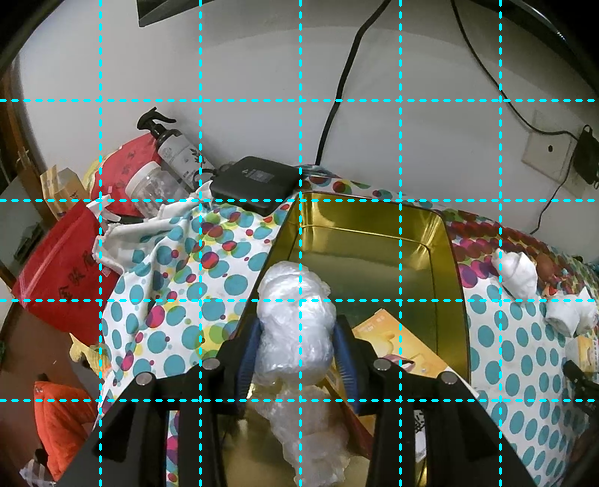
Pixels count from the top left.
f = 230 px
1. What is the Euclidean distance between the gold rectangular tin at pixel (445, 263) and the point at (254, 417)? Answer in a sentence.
The straight-line distance between the gold rectangular tin at pixel (445, 263) and the point at (254, 417) is 20.4 cm.
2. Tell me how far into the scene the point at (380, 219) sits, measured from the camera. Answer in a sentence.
The picture puts the point at (380, 219) at a depth of 22.9 cm.
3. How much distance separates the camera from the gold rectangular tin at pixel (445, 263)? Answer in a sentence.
In camera coordinates, the gold rectangular tin at pixel (445, 263) has a depth of 17.6 cm.
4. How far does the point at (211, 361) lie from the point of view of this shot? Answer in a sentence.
The estimated depth of the point at (211, 361) from the camera is 7.3 cm.
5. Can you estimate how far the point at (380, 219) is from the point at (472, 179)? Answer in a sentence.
distance from the point at (472, 179) to the point at (380, 219) is roughly 17.9 cm
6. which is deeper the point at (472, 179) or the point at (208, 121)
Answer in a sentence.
Between the point at (472, 179) and the point at (208, 121), the one lying at greater depth is the point at (208, 121).
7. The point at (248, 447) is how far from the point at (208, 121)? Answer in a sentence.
Measured point to point, the point at (208, 121) and the point at (248, 447) are 43.8 cm apart.
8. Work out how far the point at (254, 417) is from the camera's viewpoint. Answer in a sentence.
The point at (254, 417) has a depth from the camera of 13.8 cm.
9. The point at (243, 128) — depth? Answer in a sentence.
The point at (243, 128) has a depth from the camera of 31.8 cm.
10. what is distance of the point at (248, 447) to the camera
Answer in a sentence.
As far as I can tell, the point at (248, 447) is 12.2 cm from the camera.
